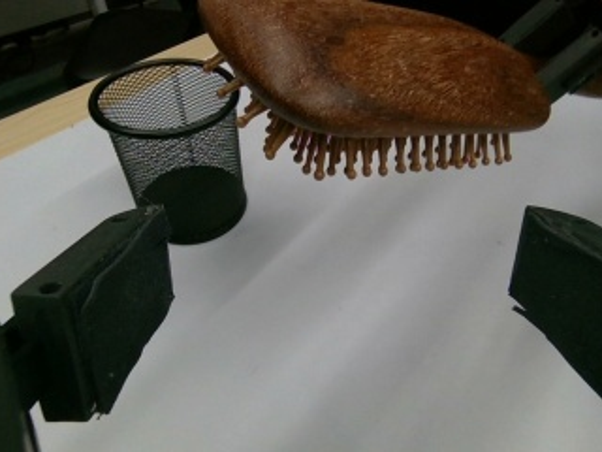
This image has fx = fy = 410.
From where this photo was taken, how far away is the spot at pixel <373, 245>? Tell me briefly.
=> Maybe 30.4 centimeters.
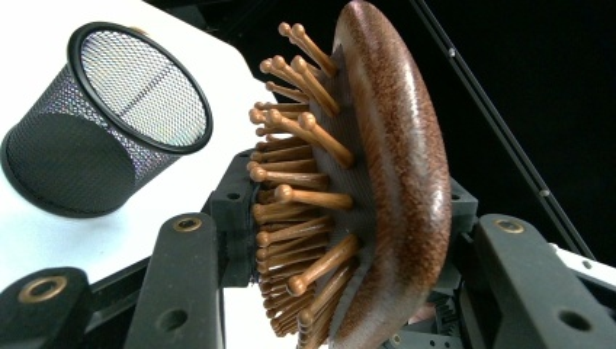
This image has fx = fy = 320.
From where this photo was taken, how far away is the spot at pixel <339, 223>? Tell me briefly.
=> Maybe 8.4 centimeters.
